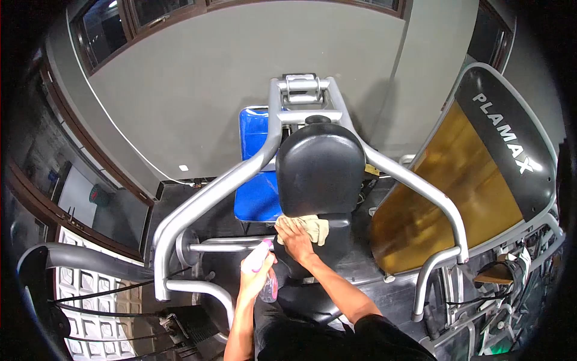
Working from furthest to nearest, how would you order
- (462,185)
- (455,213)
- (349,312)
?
(462,185) → (455,213) → (349,312)

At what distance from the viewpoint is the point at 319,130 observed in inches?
17.94

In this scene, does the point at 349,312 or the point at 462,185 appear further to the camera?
the point at 462,185

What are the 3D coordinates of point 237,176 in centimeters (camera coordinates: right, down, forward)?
(-14.3, -2.5, 51.4)

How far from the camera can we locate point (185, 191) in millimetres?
1702

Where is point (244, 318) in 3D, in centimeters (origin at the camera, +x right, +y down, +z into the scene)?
(-9.7, 29.9, 32.5)

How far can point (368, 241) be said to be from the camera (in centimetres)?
138.4

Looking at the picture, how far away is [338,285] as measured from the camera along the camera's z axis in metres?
0.413

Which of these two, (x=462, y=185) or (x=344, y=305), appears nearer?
(x=344, y=305)

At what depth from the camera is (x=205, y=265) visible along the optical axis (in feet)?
4.183

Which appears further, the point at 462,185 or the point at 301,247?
the point at 462,185

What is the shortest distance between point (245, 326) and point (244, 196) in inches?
31.76

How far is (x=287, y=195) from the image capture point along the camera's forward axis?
50.0cm

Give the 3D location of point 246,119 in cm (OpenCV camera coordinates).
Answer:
(-26.1, -41.3, 109.4)

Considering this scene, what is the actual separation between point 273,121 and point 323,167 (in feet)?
0.859

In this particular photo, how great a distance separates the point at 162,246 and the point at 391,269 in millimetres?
1480

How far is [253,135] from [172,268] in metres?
1.015

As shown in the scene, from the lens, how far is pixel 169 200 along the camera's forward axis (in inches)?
65.43

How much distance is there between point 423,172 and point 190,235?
1.468 m

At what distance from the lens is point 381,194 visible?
64.94 inches

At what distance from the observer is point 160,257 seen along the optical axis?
1.374 feet

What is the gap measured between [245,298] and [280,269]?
3.272 ft

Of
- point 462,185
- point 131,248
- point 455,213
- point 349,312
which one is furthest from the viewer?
point 131,248
